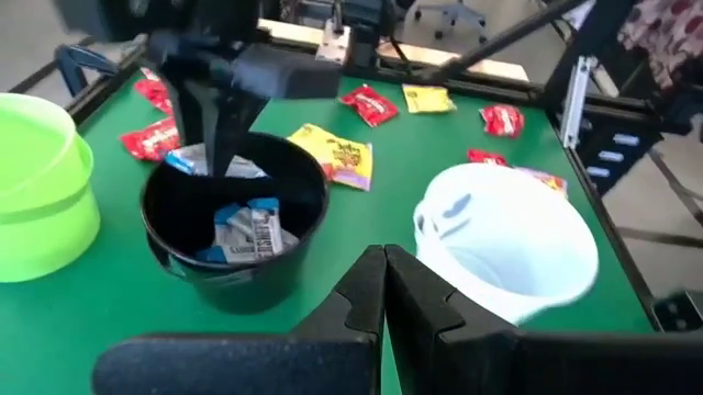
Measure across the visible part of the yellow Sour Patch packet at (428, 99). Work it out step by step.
Physical size ≈ 7.8 cm
Edges: (405, 99), (449, 99)
Apparent size = 449 − 405 = 44 px
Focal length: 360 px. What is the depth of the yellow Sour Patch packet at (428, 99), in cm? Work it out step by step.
Depth = focal length × physical size / apparent size = 360 × 7.8 / 44 = 63.8 cm
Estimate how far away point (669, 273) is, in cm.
156.1
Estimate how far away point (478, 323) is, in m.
0.061
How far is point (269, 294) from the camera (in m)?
0.305
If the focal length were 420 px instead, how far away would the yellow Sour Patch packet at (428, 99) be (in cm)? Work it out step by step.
Depth = focal length × physical size / apparent size = 420 × 7.8 / 44 = 74.5 cm
